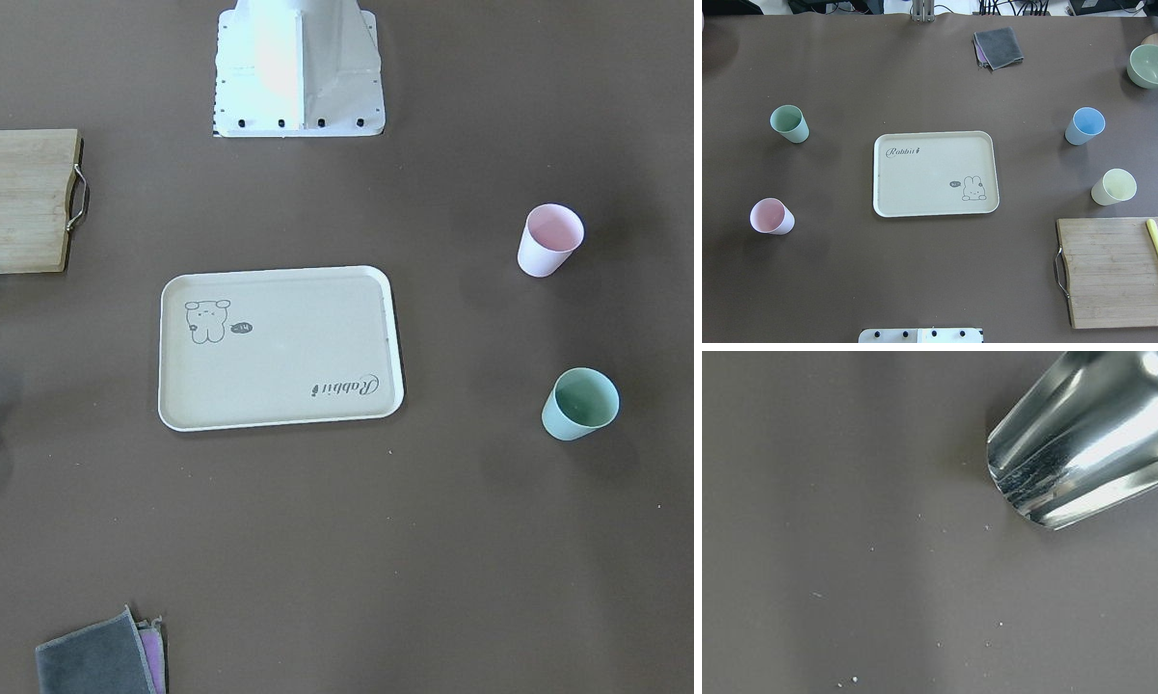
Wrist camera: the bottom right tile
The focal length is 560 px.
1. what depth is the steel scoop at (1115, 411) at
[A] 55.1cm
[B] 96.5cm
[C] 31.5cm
[C] 31.5cm
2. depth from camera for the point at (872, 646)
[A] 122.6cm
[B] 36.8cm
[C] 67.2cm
[B] 36.8cm
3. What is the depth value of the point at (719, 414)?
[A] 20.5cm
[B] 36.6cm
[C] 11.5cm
[B] 36.6cm
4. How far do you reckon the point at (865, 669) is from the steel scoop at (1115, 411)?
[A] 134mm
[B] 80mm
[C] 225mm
[C] 225mm
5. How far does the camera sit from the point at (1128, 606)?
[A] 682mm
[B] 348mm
[B] 348mm
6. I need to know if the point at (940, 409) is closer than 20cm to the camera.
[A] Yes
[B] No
[B] No
